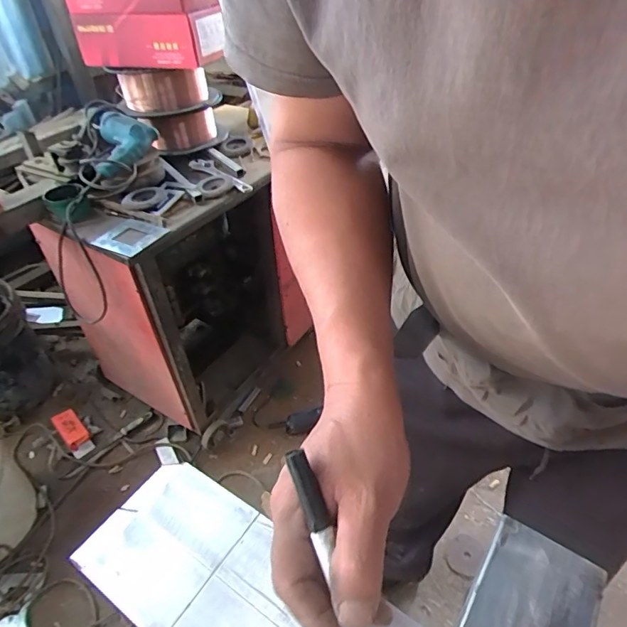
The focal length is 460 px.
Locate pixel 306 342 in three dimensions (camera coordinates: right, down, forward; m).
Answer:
(-0.027, 0.115, 1.836)

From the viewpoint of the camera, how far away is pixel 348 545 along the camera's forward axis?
0.230 meters

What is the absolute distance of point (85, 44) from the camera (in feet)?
3.861

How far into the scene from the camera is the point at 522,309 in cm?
25.8

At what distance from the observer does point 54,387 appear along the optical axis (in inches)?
67.27

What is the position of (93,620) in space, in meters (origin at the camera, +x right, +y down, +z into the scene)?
(-0.519, 0.724, 1.080)

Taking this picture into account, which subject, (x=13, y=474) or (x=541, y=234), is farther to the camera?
(x=13, y=474)

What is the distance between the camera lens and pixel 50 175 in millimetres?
1135

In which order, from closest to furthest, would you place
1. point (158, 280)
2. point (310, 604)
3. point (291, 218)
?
point (310, 604) < point (291, 218) < point (158, 280)

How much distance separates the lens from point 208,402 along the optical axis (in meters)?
1.421

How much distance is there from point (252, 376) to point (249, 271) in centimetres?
37.2

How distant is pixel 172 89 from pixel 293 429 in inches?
41.59

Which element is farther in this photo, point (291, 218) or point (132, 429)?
point (132, 429)

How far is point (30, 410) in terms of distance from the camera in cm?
159.0

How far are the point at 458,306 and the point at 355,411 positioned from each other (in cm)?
10.9

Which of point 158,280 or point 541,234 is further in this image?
point 158,280

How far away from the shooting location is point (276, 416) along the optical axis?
1596 mm

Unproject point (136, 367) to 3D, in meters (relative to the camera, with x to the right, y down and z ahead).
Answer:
(-0.528, 0.160, 1.367)

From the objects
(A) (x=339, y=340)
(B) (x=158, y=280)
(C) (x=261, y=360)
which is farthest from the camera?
(C) (x=261, y=360)

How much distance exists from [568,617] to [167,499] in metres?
0.305

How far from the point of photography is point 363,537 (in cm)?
23.0

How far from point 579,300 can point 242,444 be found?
1303 mm

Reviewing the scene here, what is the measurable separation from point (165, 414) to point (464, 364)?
49.15 inches
